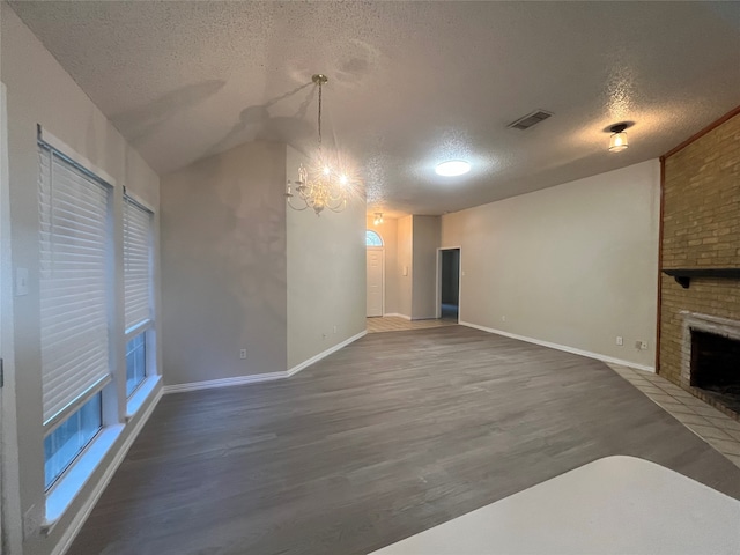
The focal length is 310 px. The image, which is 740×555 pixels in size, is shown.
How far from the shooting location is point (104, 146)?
6.96 ft

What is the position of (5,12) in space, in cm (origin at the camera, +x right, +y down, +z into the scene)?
(-146, -107, 125)

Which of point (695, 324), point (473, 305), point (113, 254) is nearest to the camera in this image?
point (113, 254)

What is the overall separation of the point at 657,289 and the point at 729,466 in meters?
2.60

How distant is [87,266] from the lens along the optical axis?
1.97m

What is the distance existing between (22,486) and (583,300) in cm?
615

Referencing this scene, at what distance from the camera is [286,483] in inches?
78.6

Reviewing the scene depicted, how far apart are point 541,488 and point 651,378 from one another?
13.9 feet

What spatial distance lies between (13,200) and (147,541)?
1.71 meters

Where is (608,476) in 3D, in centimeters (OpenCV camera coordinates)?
(81, 68, 105)

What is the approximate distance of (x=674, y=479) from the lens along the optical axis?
1.04 m

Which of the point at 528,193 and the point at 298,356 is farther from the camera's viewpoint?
the point at 528,193

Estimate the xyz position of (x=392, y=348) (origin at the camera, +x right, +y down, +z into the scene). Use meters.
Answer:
(0.39, 1.24, 5.41)

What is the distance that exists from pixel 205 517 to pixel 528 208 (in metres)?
6.29

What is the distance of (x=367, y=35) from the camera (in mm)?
1826

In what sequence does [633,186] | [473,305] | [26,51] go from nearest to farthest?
[26,51] < [633,186] < [473,305]

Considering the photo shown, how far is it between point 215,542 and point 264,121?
323cm

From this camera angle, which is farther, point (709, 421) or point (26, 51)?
point (709, 421)

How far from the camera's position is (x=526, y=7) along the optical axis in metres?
1.65

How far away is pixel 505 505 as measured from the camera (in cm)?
91

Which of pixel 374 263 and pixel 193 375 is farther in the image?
pixel 374 263

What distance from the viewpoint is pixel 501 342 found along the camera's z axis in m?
5.85

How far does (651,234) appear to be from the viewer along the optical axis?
4152 millimetres
